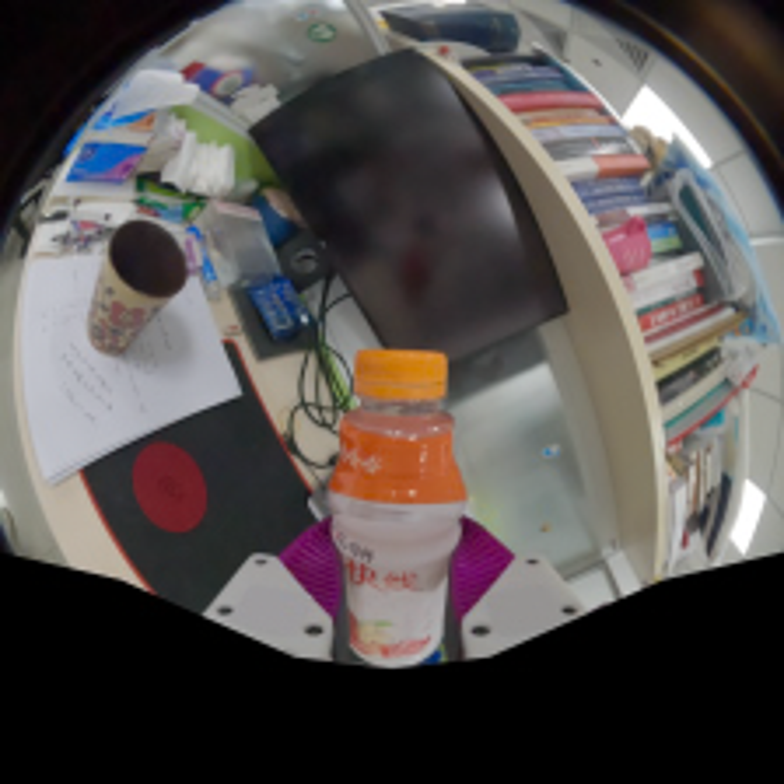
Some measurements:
(1) Taking horizontal pixel position as a number rising toward the right, does the orange cap at [404, 372] score lower than the red circle?
[A] no
[B] yes
Solution: A
(2) Would sliding the small plastic bottle at [400, 509] rightward in the image start closing the horizontal gap to the red circle?
[A] yes
[B] no
Solution: B
(3) Scanning upward from the bottom edge of the image, which of the orange cap at [404, 372] or the laptop do you hit last?
[A] the laptop
[B] the orange cap
Solution: A
